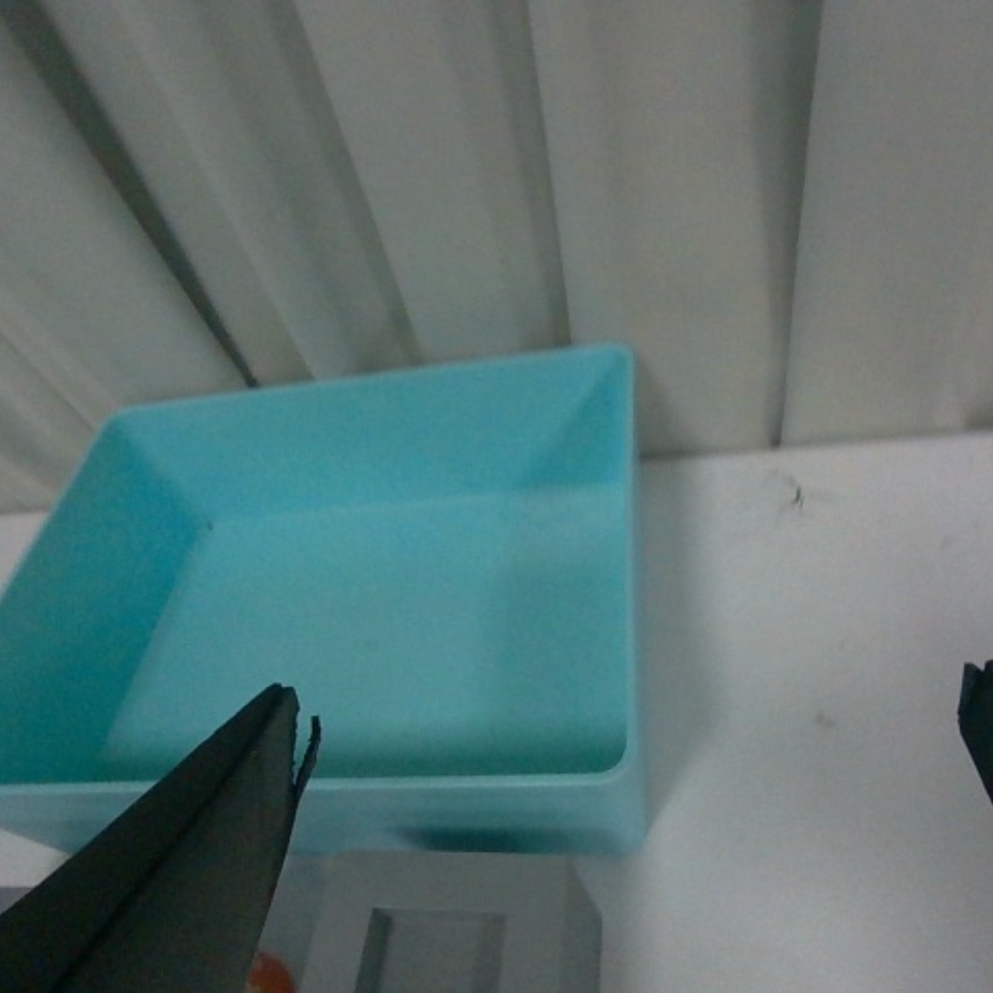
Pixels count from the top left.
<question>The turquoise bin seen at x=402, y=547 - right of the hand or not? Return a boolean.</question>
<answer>false</answer>
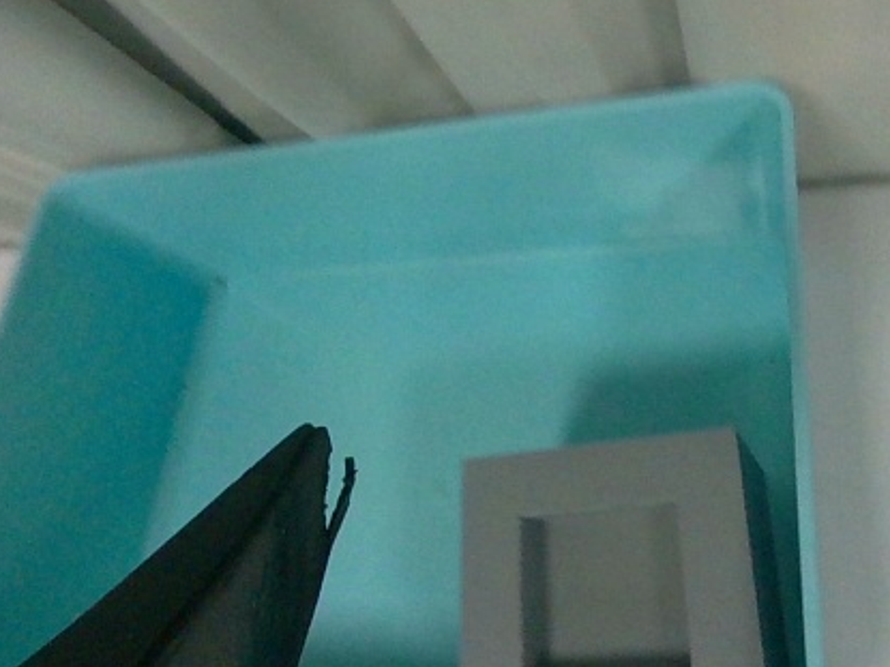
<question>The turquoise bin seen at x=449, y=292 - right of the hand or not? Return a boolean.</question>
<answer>false</answer>
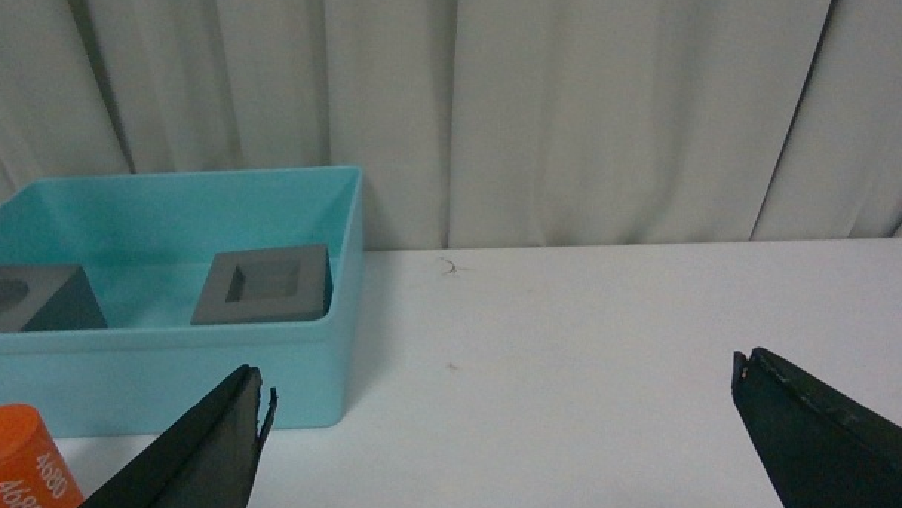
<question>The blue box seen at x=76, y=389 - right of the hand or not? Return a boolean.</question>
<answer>false</answer>
